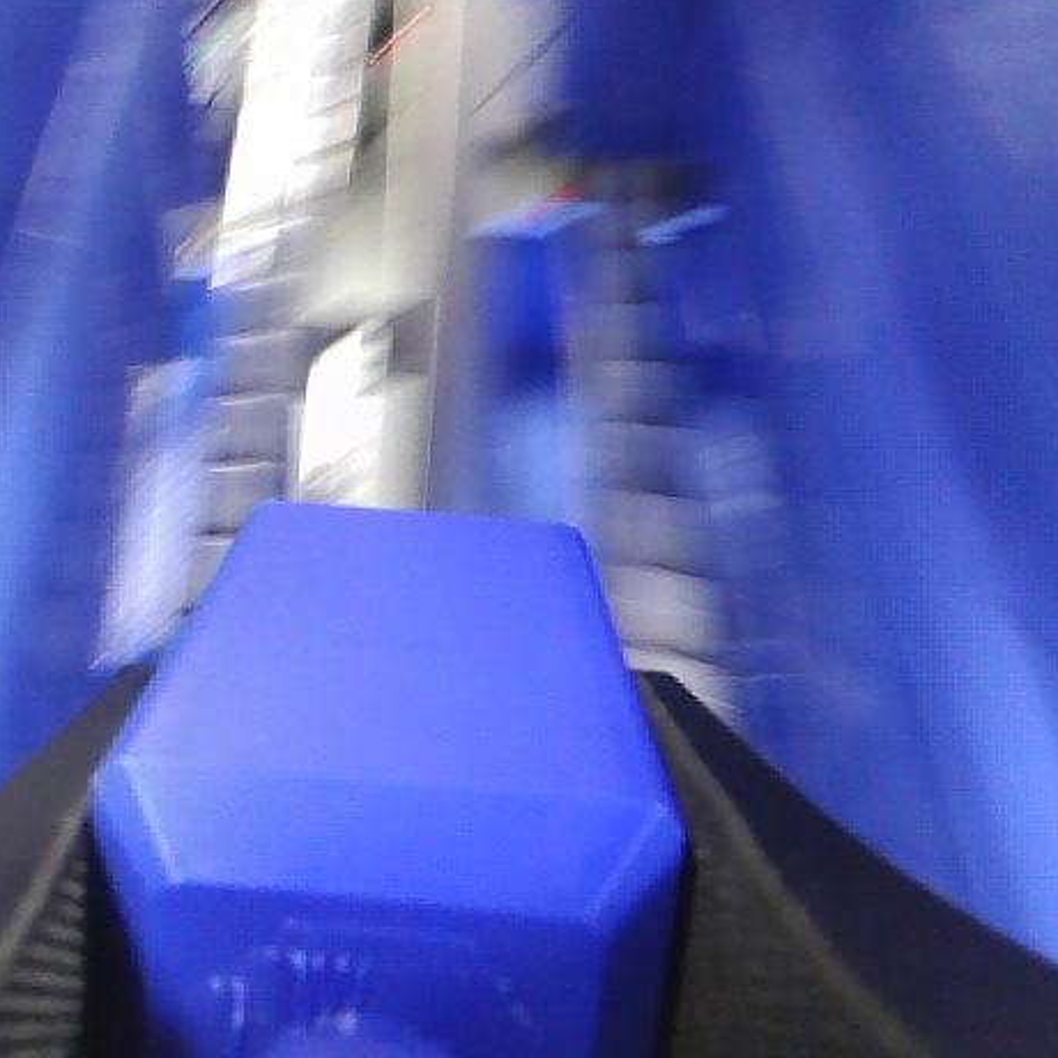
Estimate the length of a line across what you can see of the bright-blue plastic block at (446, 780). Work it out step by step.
Real size ≈ 4.3 cm
Edges: (100, 780), (668, 780)
Apparent size = 668 - 100 = 568 px
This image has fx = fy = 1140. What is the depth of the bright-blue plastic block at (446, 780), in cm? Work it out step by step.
Distance from the camera = focal length * real size / apparent size = 1140 * 4.3 / 568 = 8.6 cm
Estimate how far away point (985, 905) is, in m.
0.251
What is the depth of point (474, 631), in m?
0.107
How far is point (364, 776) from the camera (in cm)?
8.5
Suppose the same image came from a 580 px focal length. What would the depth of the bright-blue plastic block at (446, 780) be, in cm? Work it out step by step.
Distance from the camera = focal length * real size / apparent size = 580 * 4.3 / 568 = 4.4 cm
